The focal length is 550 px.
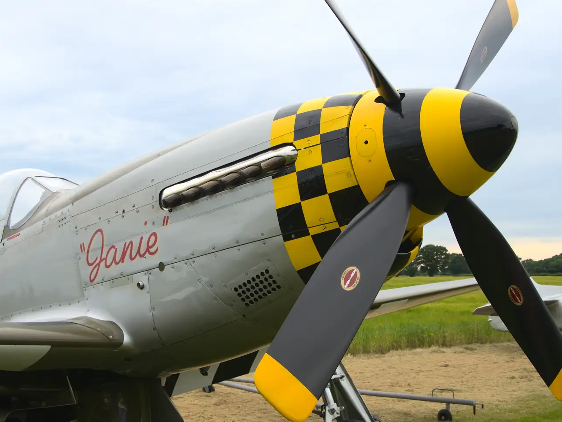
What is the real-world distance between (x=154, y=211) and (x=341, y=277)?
5.17ft

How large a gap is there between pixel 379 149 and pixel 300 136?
1.70 ft

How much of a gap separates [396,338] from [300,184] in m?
12.7

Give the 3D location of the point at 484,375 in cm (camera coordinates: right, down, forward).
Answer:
(413, 334, 1119)

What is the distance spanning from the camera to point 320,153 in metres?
3.23

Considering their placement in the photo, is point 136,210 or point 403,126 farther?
point 136,210

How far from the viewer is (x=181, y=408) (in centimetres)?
882

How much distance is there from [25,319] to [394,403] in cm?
640

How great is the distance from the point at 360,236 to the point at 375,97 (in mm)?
893

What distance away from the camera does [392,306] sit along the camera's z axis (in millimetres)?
6332

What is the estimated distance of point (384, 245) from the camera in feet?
9.47

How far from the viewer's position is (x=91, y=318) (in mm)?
3809

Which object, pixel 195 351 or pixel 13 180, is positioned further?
pixel 13 180

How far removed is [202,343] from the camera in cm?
367

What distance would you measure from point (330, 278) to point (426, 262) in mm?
32605

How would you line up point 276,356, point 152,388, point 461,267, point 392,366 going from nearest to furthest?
1. point 276,356
2. point 152,388
3. point 392,366
4. point 461,267

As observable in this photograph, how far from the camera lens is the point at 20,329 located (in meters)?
3.30

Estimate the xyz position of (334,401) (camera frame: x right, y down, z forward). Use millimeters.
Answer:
(500, 1798, 5185)

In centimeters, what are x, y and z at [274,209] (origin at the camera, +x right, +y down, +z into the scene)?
(-4, -1, 329)

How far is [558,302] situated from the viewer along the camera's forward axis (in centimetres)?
1350

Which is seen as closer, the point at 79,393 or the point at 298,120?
the point at 298,120

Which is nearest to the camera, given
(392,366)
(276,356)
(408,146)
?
(276,356)

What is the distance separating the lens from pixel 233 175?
3.42 m
